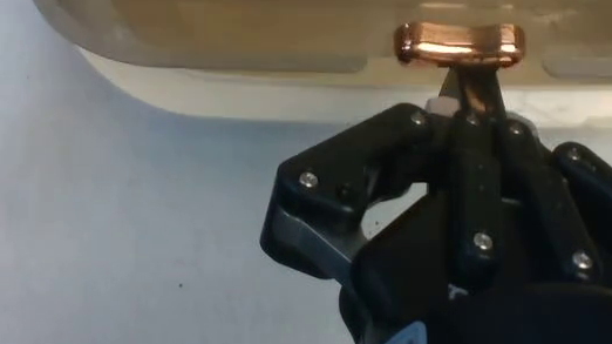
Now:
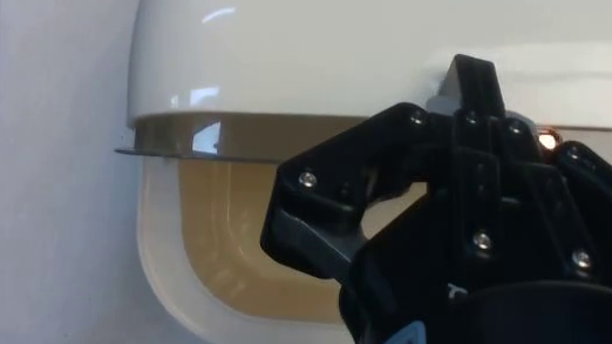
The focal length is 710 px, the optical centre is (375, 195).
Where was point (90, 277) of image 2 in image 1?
[19, 60]
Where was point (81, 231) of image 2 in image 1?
[1, 6]
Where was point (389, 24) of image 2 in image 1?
out of view
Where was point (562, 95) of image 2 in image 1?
out of view
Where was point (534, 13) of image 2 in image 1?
out of view
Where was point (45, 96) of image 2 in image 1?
out of view
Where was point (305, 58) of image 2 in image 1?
out of view
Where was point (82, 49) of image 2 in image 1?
out of view
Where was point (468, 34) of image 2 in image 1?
out of view
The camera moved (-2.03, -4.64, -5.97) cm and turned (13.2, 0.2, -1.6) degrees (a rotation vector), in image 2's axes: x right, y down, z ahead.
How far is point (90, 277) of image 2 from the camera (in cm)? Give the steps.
Match in image 1: (19, 60)
Lens distortion: small
Without the rotation = (19, 60) rotated by (-13.2, -0.2, 1.6) degrees = (24, 215)
Parallax in x = 24 - 90 = -66 px
Pixels from centre = 24 - 375 = -351 px
Depth = (focal length · move right - pixels from centre · move ahead) / parallax = (710 · (-2.03) - (-351) · (-5.97)) / (-66) = (-1441.3 - 2095.47) / (-66) = -3536.77 / (-66) = 53.6 cm
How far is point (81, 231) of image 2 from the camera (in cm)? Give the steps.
Match in image 1: (1, 6)
Lens distortion: small
Without the rotation = (1, 6) rotated by (-13.2, -0.2, 1.6) degrees = (14, 164)
Parallax in x = 14 - 81 = -67 px
Pixels from centre = 14 - 375 = -361 px
Depth = (focal length · move right - pixels from centre · move ahead) / parallax = (710 · (-2.03) - (-361) · (-5.97)) / (-67) = (-1441.3 - 2155.17) / (-67) = -3596.47 / (-67) = 53.7 cm
